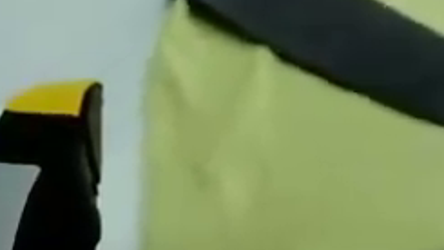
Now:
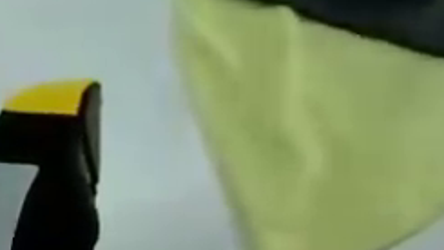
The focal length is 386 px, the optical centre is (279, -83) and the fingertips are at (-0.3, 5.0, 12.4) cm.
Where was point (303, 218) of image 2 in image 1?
out of view
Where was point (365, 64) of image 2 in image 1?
[327, 113]
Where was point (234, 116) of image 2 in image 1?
[178, 151]
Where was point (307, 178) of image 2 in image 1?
[224, 218]
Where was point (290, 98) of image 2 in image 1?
[236, 139]
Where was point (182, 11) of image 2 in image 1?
[162, 43]
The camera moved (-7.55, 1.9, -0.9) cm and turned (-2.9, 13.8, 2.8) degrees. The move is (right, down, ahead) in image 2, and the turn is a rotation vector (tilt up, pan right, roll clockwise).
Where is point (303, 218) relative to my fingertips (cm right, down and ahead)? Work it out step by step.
Same point in image 1: out of view, so can't triangulate
Estimated depth ≈ 14.4 cm
Right of the camera ≈ 1.2 cm
Down from the camera ≈ 14.5 cm
Offset = (right, down, depth) − fingertips = (1.2, 14.5, 14.4) − (-0.3, 5.0, 12.4) = (1.5, 9.5, 2.0) cm
Between the fingers? no
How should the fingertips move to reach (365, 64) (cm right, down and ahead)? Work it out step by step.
Same point in image 1: (327, 113)
Lens distortion: noticeable, but triangulation still works here
Without the rotation = (327, 113) rotated by (2.9, -13.8, -2.8) degrees = (242, 88)
Shift in x = 242 − 365 = -123 px
Pixels from centre = 242 − 279 = -37 px
Depth = (focal length × move right − pixels from centre × move ahead) ÷ shift = (386 × (-7.55) − (-37) × (-0.9)) ÷ (-123) = (-2914.3 − 33.3) ÷ (-123) = -2947.6 ÷ (-123) = 24.0 cm
Right of the camera ≈ 5.7 cm
Down from the camera ≈ 9.8 cm
Offset = (right, down, depth) − fingertips = (5.7, 9.8, 24.0) − (-0.3, 5.0, 12.4) = (6.0, 4.8, 11.6) cm
Between the fingers? no
